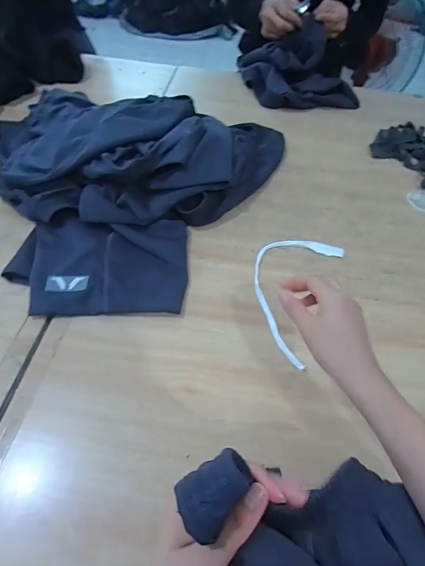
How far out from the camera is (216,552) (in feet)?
0.687

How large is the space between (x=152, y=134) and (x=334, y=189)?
1.222 ft

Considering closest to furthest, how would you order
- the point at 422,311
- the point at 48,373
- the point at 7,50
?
the point at 48,373 < the point at 422,311 < the point at 7,50

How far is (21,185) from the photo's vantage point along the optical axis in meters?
0.568

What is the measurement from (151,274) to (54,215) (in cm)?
18.8

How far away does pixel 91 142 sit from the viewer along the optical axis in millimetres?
575

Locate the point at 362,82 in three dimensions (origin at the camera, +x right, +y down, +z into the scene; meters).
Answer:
(0.639, -0.855, 1.468)

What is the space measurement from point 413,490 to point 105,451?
297 mm

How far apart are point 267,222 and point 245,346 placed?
0.248 m

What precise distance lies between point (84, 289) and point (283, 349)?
29.1 cm

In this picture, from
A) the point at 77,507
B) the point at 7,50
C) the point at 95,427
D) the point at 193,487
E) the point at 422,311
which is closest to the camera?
the point at 193,487

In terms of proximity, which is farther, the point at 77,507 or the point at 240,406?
the point at 240,406

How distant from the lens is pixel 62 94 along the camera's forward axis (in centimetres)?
74.2

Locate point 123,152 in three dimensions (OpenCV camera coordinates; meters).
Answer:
(-0.144, -0.213, 0.561)

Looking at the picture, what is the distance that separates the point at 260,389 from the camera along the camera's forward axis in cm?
43.7

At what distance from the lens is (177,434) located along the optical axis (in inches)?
15.47

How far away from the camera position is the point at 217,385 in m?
0.438

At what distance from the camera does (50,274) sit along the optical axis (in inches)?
19.95

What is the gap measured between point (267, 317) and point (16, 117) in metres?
0.717

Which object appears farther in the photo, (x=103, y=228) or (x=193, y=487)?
(x=103, y=228)

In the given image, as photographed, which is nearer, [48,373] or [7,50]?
[48,373]

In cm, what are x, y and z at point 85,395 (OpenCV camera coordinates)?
(-15.0, 13.4, 40.9)

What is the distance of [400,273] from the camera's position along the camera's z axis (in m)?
0.564
